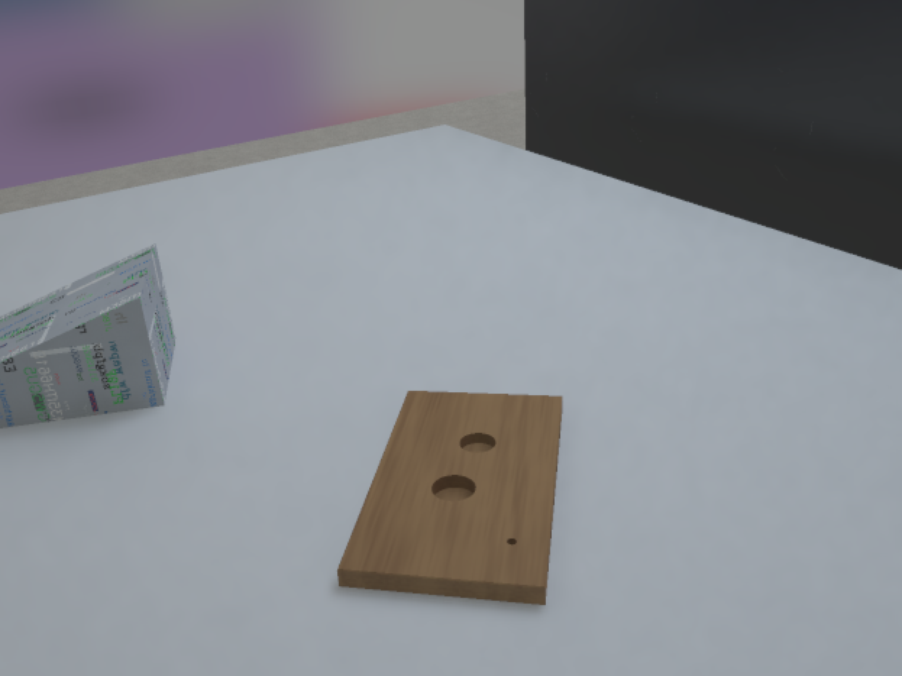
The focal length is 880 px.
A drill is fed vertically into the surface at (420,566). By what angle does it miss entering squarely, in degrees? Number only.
0
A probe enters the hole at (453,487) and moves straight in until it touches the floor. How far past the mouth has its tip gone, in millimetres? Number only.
7
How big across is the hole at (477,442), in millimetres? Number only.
18
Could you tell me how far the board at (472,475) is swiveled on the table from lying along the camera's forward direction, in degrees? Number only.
10
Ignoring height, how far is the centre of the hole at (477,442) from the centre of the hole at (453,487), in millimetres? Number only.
40
